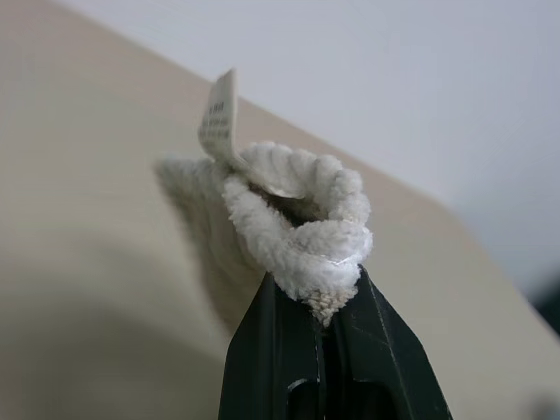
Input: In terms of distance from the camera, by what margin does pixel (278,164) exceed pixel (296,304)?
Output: Approximately 0.022 m.
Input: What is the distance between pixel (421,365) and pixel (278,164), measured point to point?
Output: Approximately 0.049 m.
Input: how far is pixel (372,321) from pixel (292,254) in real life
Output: Approximately 0.017 m.
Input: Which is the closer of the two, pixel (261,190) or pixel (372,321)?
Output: Pixel (372,321).
